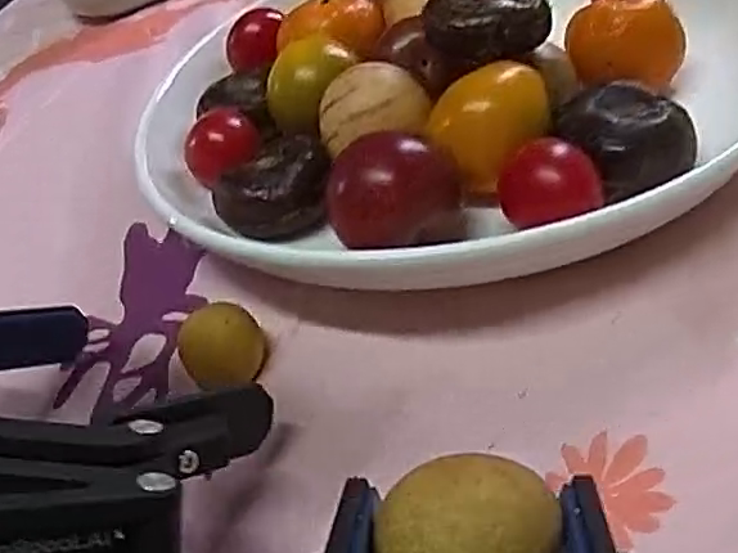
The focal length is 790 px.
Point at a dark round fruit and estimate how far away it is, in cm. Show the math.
Location: (494, 17)
Endpoints: (426, 35), (548, 4)
Size in the image = sqrt((548 - 426)^2 + (35 - 4)^2) = 126 px
Real size: about 4.2 cm
Depth = focal length * real size / size in the image = 790 * 4.2 / 126 = 26.3 cm
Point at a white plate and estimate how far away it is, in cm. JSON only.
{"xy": [737, 86], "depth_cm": 27.3}
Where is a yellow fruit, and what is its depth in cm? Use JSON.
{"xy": [472, 527], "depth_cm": 10.5}
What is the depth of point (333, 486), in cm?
19.8
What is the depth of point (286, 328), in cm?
23.9
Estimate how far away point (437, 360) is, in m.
0.221
